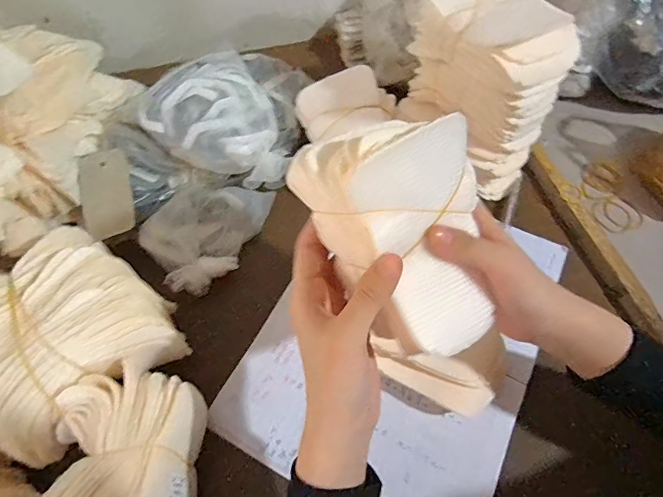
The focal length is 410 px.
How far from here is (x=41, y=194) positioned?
0.426 m

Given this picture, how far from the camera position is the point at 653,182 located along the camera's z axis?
18.52 inches

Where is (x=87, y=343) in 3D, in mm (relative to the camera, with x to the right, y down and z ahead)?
(-188, 74, 324)

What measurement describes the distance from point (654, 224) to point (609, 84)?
0.189 metres

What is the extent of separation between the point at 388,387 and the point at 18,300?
322mm

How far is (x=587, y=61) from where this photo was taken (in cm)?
50.5

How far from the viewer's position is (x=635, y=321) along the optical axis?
0.428m

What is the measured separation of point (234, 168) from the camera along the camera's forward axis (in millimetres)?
466

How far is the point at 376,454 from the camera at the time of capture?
360 mm

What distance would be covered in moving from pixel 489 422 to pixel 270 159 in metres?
0.356

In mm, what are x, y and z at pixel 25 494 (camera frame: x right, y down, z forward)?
(-230, 185, 316)

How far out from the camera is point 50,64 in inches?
15.84

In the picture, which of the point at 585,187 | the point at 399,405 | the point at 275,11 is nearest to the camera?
the point at 399,405

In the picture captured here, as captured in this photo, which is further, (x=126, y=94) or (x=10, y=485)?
(x=126, y=94)

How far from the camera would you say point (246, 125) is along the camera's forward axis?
0.475 m

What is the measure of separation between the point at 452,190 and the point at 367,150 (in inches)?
2.68

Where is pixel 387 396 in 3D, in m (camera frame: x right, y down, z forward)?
(0.053, 0.139, 0.386)

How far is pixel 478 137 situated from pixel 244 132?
267mm

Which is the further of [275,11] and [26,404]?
[275,11]

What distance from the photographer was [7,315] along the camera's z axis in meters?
0.330

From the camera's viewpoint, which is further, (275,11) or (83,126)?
(275,11)

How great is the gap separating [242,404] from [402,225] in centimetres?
24.7

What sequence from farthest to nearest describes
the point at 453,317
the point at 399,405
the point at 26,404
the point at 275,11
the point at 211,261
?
the point at 275,11
the point at 211,261
the point at 399,405
the point at 26,404
the point at 453,317
